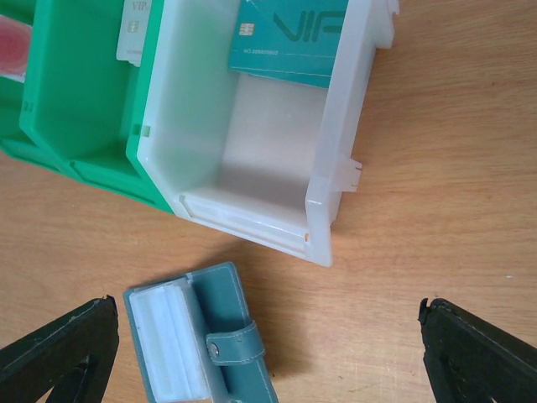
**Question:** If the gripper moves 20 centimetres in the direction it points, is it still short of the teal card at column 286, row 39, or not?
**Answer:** No.

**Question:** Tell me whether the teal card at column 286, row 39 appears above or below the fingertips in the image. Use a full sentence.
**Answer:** The teal card at column 286, row 39 appears above the fingertips in the image.

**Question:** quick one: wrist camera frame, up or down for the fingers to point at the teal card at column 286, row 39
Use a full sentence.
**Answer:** In the camera picture, the vertical way to aim at the teal card at column 286, row 39 is up.

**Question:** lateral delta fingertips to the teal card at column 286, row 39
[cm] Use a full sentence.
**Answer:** Taken left-right from the claw, the teal card at column 286, row 39 is located 1.1 centimetres right.

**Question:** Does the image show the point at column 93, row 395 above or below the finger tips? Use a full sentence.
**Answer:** The point at column 93, row 395 appears below the finger tips in the image.

